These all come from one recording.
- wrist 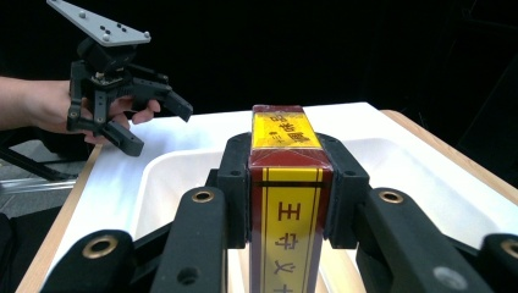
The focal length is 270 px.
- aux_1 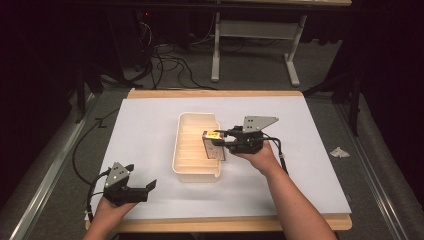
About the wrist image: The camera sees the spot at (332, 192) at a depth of 80 mm.
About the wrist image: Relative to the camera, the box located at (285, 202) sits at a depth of 81 mm.
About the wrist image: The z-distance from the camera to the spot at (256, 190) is 80 mm.
